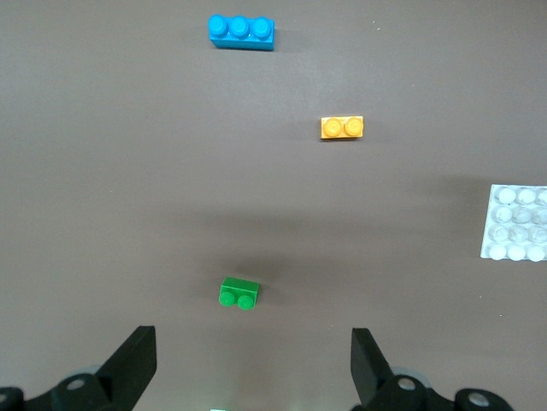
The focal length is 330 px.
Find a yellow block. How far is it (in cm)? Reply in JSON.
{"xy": [335, 128], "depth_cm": 49.0}
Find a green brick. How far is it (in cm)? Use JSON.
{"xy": [238, 291], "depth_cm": 56.0}
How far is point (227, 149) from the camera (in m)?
0.55
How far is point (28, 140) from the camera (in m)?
0.56
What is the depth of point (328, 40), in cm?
51.0
